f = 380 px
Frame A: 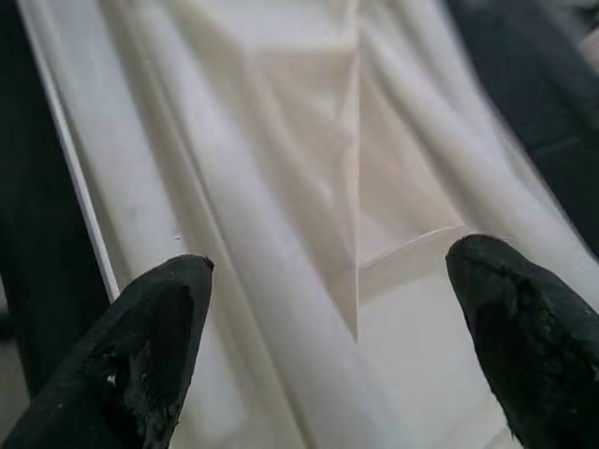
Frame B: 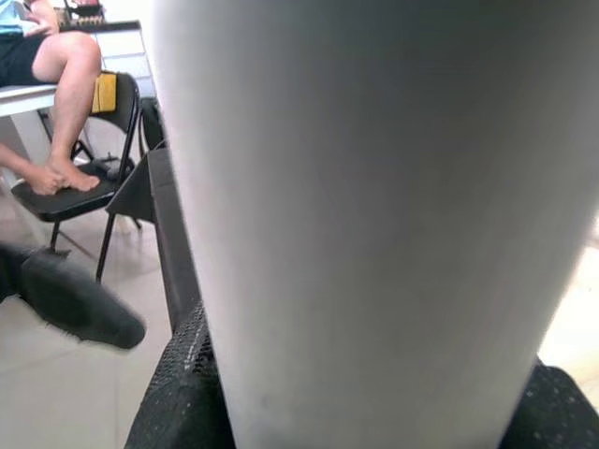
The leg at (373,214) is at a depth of 1.8 inches.
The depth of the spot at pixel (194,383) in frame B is 2.5 inches.
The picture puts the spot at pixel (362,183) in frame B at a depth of 1.8 inches.
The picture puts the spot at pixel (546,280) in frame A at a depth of 2.8 inches.
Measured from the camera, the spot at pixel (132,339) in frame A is 2.5 inches away.
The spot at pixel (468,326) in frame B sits 2.1 inches from the camera.
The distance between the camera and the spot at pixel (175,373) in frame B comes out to 2.5 inches.
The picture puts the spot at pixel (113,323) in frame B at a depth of 6.4 inches.
